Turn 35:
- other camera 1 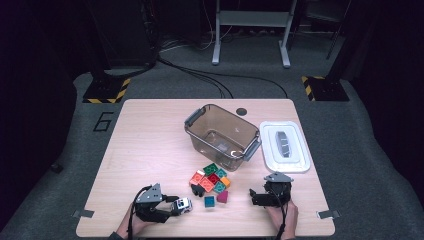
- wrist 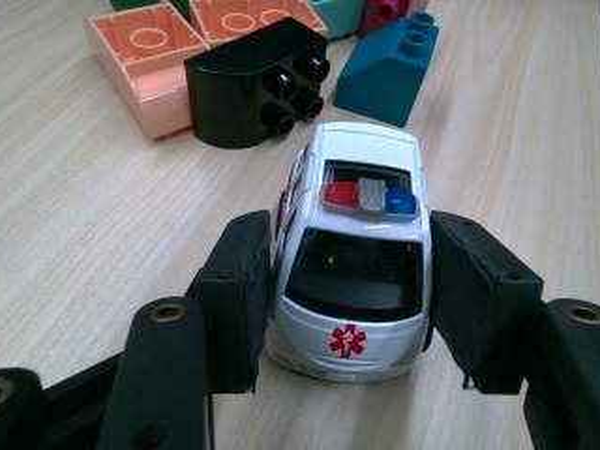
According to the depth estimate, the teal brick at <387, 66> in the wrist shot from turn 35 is 6 inches from the camera.
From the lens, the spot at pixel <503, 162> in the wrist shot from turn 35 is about 6 inches away.
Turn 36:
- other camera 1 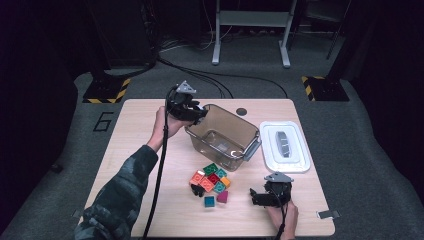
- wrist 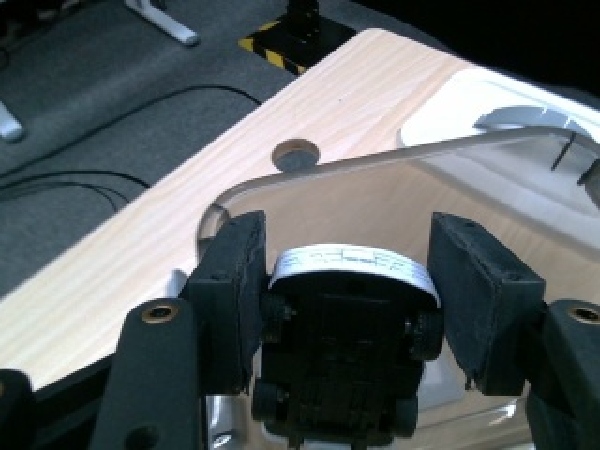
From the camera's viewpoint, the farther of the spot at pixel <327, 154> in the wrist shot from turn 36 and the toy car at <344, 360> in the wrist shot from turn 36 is the spot at pixel <327, 154> in the wrist shot from turn 36.
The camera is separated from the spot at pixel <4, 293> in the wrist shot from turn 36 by 43 inches.
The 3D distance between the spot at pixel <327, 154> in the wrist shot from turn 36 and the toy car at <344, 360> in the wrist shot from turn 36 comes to 13 inches.
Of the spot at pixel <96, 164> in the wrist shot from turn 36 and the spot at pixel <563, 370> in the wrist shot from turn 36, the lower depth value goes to the spot at pixel <563, 370> in the wrist shot from turn 36.
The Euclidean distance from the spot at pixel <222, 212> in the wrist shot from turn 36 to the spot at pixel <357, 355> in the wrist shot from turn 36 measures 6 inches.
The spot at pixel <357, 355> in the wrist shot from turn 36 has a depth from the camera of 4 inches.
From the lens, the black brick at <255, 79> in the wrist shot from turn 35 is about 5 inches away.
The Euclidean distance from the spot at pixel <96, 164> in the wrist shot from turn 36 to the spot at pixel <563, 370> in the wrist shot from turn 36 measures 58 inches.
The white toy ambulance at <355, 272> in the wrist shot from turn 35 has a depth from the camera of 3 inches.
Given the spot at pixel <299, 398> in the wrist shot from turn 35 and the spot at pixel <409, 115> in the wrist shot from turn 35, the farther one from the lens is the spot at pixel <409, 115> in the wrist shot from turn 35.
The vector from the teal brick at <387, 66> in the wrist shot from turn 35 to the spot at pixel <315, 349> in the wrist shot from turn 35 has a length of 4 inches.
